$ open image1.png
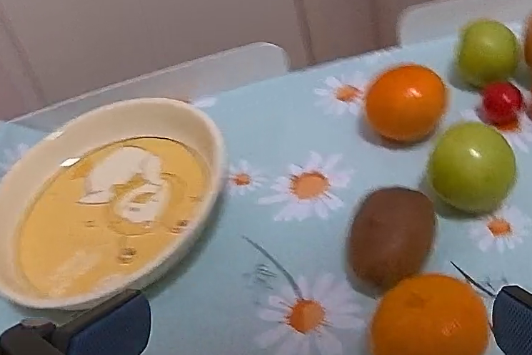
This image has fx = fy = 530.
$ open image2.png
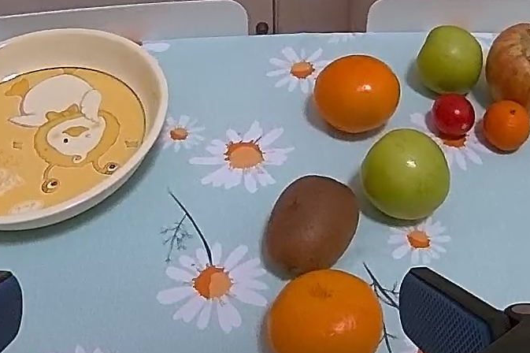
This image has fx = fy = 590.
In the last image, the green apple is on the right.
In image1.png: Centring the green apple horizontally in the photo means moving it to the left.
